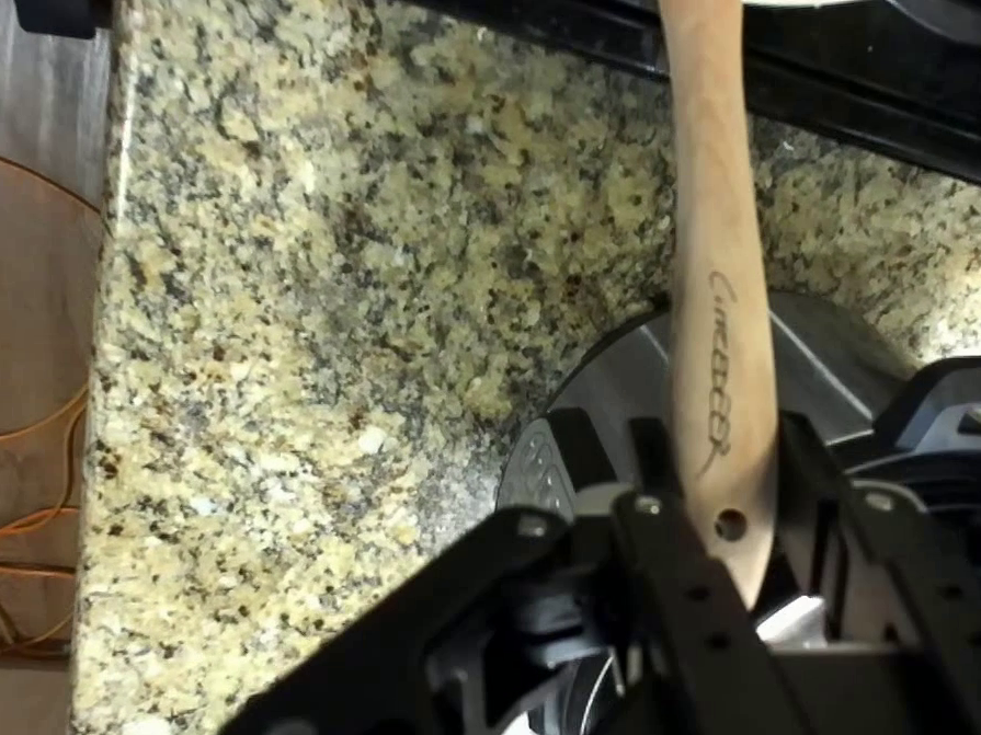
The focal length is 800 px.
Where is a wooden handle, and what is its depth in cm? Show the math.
Location: (721, 335)
Edges: (672, 303), (766, 300)
Apparent size = √((766 - 672)² + (303 - 300)²) = 94 px
Physical size ≈ 1.9 cm
Distance from the camera = focal length × physical size / apparent size = 800 × 1.9 / 94 = 16.2 cm
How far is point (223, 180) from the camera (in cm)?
35.3
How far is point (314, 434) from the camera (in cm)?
41.8
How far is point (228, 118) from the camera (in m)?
0.343
